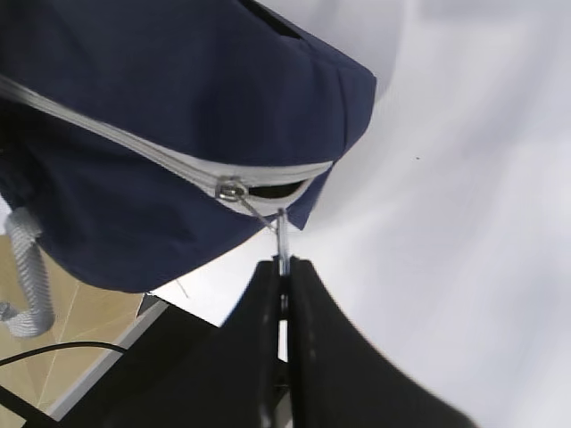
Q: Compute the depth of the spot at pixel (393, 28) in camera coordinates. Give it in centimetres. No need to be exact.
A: About 33 centimetres from the camera.
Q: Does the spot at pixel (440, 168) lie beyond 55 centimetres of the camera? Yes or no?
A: no
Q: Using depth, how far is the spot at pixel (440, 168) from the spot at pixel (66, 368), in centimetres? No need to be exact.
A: approx 138 centimetres
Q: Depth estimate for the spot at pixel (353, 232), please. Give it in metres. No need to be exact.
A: The depth is 0.33 metres.
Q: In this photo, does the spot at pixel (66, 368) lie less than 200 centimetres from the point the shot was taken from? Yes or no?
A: yes
